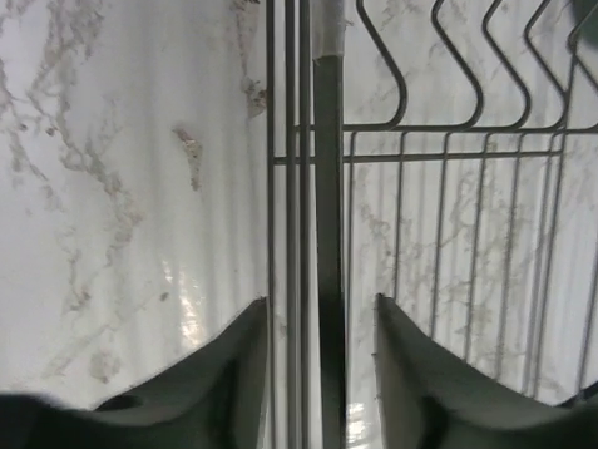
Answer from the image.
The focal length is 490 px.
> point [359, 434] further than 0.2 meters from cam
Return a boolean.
True
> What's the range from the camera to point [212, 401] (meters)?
0.076 meters
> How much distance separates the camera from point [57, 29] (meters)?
0.182 meters
